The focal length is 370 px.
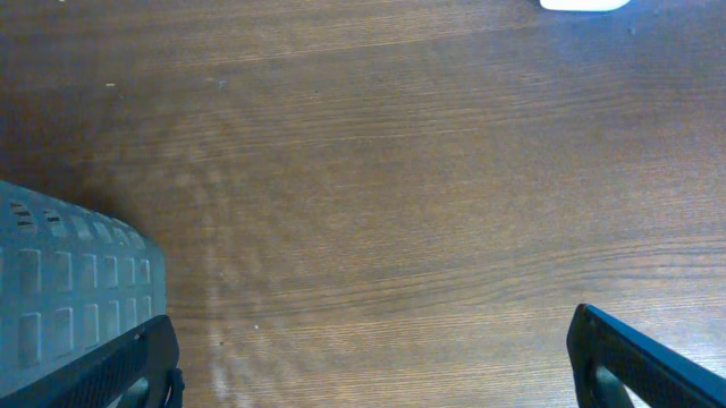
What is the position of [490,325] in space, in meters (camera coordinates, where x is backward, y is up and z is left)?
(-0.342, -0.113, -0.117)

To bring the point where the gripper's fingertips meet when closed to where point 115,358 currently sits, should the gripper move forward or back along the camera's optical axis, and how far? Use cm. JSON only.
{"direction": "back", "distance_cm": 2.3}

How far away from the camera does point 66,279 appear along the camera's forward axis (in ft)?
0.737

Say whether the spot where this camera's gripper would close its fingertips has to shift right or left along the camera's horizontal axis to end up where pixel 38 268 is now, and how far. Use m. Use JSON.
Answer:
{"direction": "left", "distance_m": 0.182}

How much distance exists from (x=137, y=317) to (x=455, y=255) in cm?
28.6

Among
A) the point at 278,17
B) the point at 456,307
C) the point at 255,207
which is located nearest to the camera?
the point at 456,307

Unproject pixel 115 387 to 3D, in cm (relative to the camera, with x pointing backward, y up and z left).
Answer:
(-7.2, -3.6, 4.9)

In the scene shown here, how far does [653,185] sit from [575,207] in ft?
0.262

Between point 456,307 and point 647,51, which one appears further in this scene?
point 647,51

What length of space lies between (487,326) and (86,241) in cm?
33.0

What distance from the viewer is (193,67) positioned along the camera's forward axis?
1.337 feet

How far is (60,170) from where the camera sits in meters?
0.395

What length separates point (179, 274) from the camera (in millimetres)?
368

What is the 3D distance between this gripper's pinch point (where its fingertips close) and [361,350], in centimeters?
27.0

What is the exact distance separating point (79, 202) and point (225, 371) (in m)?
0.237

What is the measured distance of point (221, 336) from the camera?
355 millimetres

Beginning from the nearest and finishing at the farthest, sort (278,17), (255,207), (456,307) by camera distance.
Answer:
(456,307)
(255,207)
(278,17)

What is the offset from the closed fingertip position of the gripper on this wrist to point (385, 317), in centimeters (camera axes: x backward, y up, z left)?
(-25.4, -7.3, -2.1)

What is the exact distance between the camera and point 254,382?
1.136 feet

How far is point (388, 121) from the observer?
383mm

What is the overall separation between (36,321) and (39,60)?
0.375 metres

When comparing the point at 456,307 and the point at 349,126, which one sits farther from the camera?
the point at 349,126

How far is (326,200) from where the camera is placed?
0.372 metres

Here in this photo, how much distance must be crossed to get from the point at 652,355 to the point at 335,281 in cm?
30.7

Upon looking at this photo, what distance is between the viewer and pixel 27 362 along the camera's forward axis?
0.629 feet

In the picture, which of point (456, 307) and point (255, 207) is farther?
point (255, 207)

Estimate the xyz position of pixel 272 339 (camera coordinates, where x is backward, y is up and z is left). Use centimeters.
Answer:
(-35.2, -12.9, 8.8)
